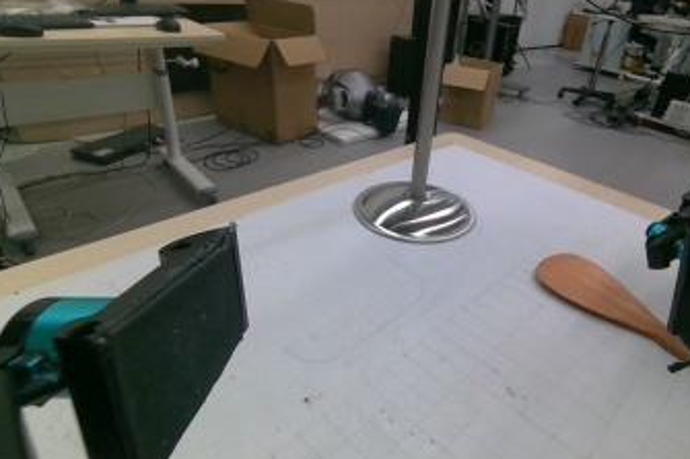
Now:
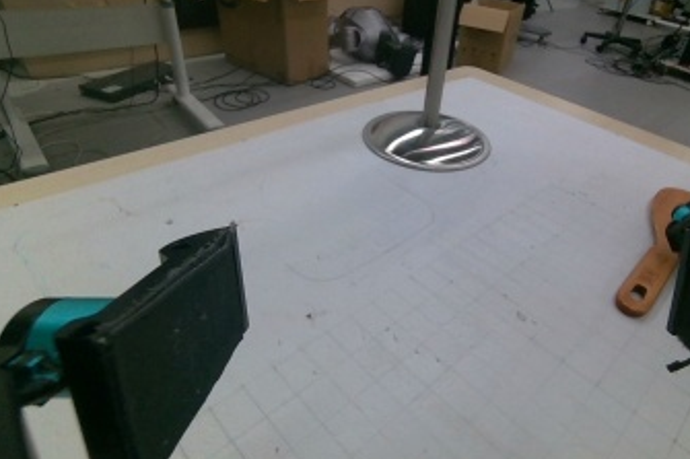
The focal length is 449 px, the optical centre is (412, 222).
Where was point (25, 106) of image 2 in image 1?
[15, 170]
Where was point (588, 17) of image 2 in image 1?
[563, 73]
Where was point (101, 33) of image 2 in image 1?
[96, 101]
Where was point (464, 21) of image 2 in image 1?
[447, 81]
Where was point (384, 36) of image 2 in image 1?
[370, 95]
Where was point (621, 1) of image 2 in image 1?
[593, 57]
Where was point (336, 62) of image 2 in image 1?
[324, 121]
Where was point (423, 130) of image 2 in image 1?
[410, 202]
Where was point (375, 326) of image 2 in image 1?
[371, 407]
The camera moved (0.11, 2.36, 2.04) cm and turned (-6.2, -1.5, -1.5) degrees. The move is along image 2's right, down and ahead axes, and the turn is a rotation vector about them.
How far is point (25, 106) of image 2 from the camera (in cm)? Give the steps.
Match in image 1: (15, 170)
Lens distortion: small
Corrected for the turn = (15, 170) rotated by (6.2, 1.5, 1.5) degrees = (30, 111)
Shift in x = 30 - 25 = 5 px, too small to triangulate
Depth ~ 185.7 cm
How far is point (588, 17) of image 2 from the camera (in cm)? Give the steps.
Match in image 1: (563, 73)
Lens distortion: small
Corrected for the turn = (563, 73) rotated by (6.2, 1.5, 1.5) degrees = (588, 20)
Shift in y = 20 - 17 = 3 px, too small to triangulate
Depth ~ 462.7 cm
